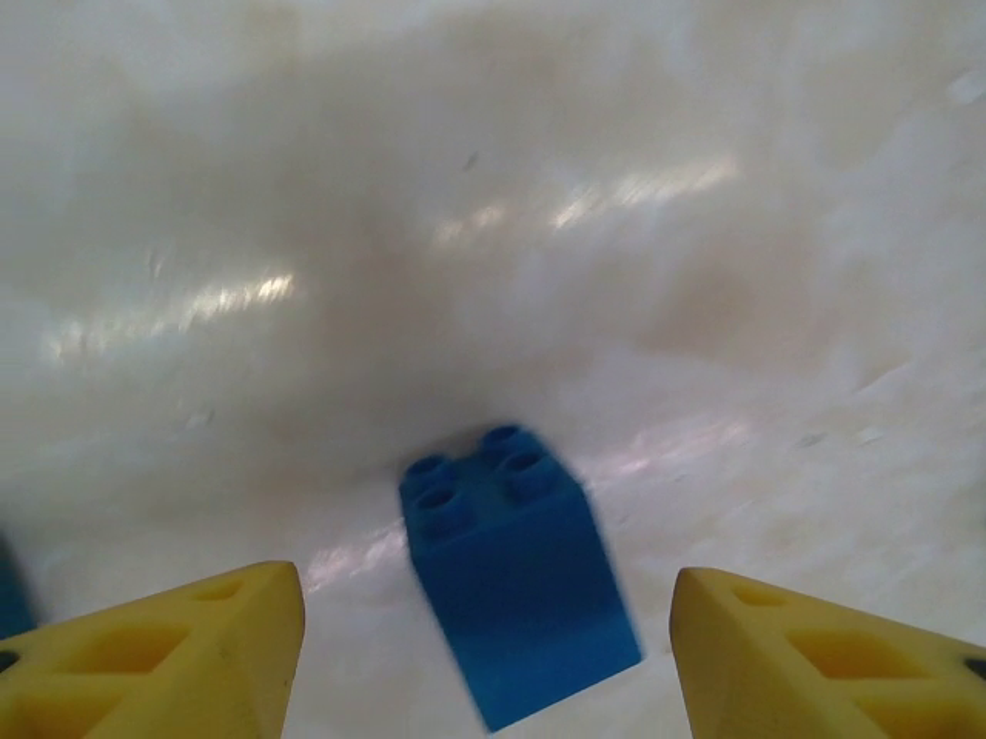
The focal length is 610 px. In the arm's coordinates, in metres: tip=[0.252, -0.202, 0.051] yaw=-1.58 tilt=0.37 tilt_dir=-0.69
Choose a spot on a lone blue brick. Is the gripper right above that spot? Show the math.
Lone blue brick: pixel (518, 571)
Going straight down, the gripper lands at: (484, 587)
Error right in the image ≈ 0.005 m
Error up in the image ≈ 0.002 m
Image right, in the arm's axes = (cos(yaw), sin(yaw)) = (cos(-1.58), sin(-1.58)) = (-0.009, -1.000)
Image up, in the arm's axes = (-sin(yaw), cos(yaw)) = (1.000, -0.009)
Move = error right × image right + error up × image up = 0.005 × (-0.009, -1.000) + 0.002 × (1.000, -0.009) = (0.002, -0.005) m
New position = tip + move = (0.252, -0.202) + (0.002, -0.005) = (0.254, -0.207) m
Length of the move = √(0.002² + (-0.005)²) = 0.005 m
Lined up (within 0.02 m)? 0.005 < 0.02, so yes
